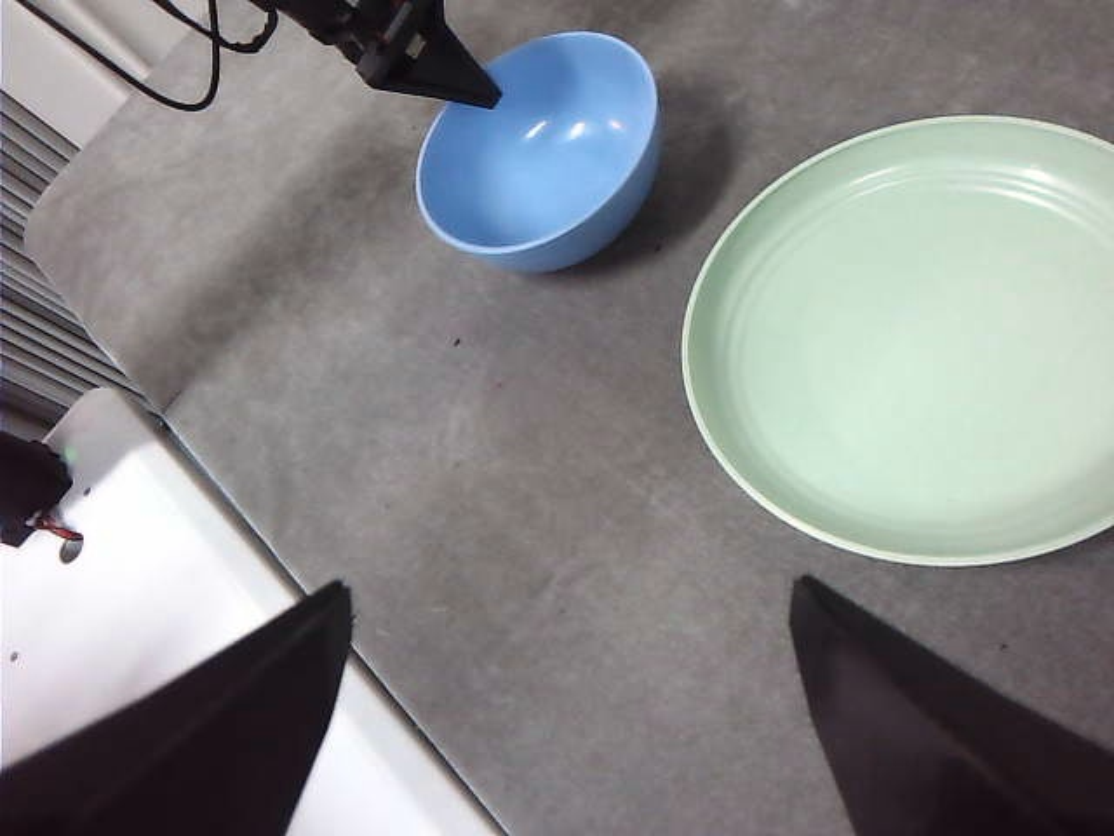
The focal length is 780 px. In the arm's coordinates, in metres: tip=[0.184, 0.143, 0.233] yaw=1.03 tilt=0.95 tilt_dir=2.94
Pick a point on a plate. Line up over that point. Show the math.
Plate: pixel (914, 333)
Going straight down, the gripper lands at: (805, 753)
Gap right in the image ≈ 0.069 m
Gap up in the image ≈ 0.163 m
Image right, in the arm's axes = (cos(yaw), sin(yaw)) = (cos(1.03), sin(1.03)) = (0.515, 0.857)
Image up, in the arm's axes = (-sin(yaw), cos(yaw)) = (-0.857, 0.515)
Move = gap right × image right + gap up × image up = 0.069 × (0.515, 0.857) + 0.163 × (-0.857, 0.515) = (-0.104, 0.143) m
Target = tip + move = (0.184, 0.143) + (-0.104, 0.143) = (0.080, 0.286) m
Length of the move = √((-0.104)² + 0.143²) = 0.177 m
Lined up before the move (within 0.02 m)? 0.177 ≥ 0.02, so no
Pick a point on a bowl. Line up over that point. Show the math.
Bowl: pixel (542, 147)
Going straight down, the gripper lands at: (805, 753)
Gap right in the image ≈ -0.102 m
Gap up in the image ≈ 0.326 m
Image right, in the arm's axes = (cos(yaw), sin(yaw)) = (cos(1.03), sin(1.03)) = (0.515, 0.857)
Image up, in the arm's axes = (-sin(yaw), cos(yaw)) = (-0.857, 0.515)
Move = gap right × image right + gap up × image up = -0.102 × (0.515, 0.857) + 0.326 × (-0.857, 0.515) = (-0.332, 0.080) m
Target = tip + move = (0.184, 0.143) + (-0.332, 0.080) = (-0.148, 0.223) m
Length of the move = √((-0.332)² + 0.080²) = 0.342 m
Lined up before the move (within 0.02 m)? 0.342 ≥ 0.02, so no
